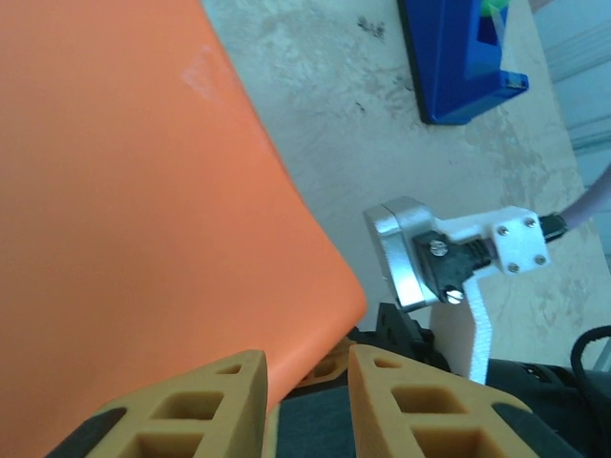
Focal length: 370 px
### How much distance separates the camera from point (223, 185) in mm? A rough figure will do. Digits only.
130

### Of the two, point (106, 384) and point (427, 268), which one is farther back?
point (427, 268)

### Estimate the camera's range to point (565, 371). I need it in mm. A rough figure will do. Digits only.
169

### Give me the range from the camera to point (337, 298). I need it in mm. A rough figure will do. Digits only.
137

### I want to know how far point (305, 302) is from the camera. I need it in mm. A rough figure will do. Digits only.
133

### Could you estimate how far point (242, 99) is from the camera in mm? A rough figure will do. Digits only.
137

